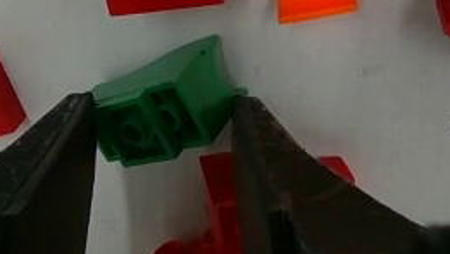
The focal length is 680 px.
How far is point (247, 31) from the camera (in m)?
0.15
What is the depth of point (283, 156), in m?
0.10
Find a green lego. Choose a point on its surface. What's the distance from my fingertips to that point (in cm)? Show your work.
Where the fingertips would meet: at (161, 111), depth ≈ 14.9 cm
Green lego: at (169, 106), depth ≈ 13.9 cm
Forward = object depth - fingertip depth = 13.9 - 14.9 = -1.0 cm
Right of the fingertips ≈ 0.2 cm
Down from the fingertips ≈ -0.2 cm
Straight-line distance = √(forward² + right² + down²) = √((-1.0)² + 0.2² + (-0.2)²) = 1.0 cm
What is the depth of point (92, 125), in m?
0.14
